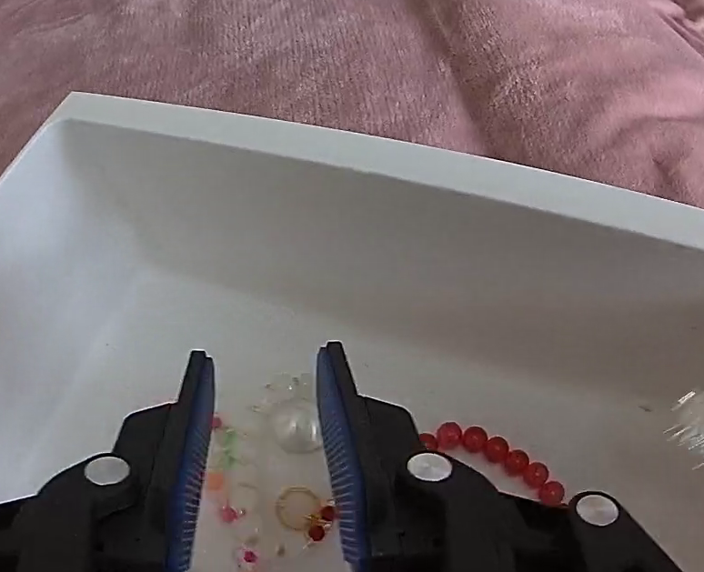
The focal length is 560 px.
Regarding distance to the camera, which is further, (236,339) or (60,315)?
(236,339)

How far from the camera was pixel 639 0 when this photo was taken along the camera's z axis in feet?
1.309

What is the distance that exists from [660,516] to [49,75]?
0.479 m

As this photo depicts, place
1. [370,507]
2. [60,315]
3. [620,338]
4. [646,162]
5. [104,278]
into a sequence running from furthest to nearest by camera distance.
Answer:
[646,162], [104,278], [60,315], [620,338], [370,507]

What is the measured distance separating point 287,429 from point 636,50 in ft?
1.053

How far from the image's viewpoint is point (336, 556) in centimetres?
19.3

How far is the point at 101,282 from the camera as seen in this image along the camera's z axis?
23.5 cm

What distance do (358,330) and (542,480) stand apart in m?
0.099

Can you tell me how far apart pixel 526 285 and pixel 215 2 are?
0.355 m

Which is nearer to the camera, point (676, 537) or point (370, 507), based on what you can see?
point (370, 507)

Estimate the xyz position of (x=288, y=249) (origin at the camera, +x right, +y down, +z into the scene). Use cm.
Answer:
(-2.3, -1.3, 20.8)

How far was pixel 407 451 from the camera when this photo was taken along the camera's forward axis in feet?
0.289

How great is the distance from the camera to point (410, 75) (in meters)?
0.318

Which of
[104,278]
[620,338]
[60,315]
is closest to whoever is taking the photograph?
[620,338]

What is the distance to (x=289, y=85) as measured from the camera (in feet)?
1.047

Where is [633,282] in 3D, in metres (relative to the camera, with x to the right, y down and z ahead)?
(0.085, 0.001, 0.153)

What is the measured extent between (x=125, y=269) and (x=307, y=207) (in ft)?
0.385

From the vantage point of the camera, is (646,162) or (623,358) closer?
(623,358)

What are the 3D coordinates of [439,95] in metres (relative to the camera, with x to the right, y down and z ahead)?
(0.053, -0.108, 0.309)

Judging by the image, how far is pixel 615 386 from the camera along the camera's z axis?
0.688 feet

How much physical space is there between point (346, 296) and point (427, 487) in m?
0.148

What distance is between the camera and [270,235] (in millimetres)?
204

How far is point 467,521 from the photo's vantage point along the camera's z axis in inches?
2.76
